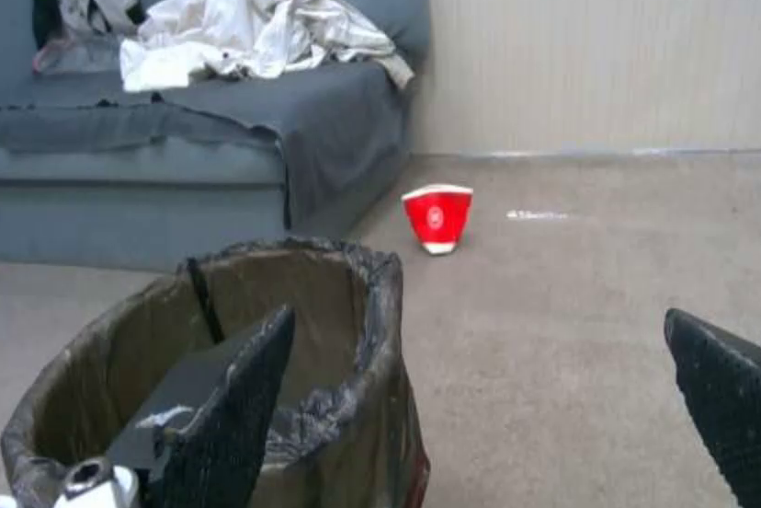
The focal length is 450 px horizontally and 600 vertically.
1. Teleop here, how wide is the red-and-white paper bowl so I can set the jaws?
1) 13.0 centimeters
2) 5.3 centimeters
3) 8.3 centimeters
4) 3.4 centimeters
1
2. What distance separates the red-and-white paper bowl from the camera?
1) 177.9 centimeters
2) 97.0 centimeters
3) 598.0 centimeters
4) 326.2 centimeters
2
